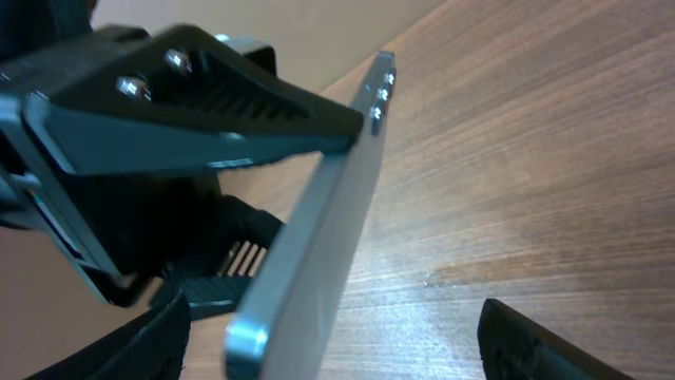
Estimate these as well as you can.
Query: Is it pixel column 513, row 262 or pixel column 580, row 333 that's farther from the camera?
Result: pixel column 513, row 262
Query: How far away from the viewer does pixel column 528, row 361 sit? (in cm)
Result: 7.1 cm
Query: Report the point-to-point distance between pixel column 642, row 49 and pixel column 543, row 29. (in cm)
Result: 9.3 cm
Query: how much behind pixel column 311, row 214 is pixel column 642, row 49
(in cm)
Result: 15.7 cm
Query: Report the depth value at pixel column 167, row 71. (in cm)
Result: 10.0 cm
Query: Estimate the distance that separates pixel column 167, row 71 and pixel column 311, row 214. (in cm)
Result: 6.3 cm
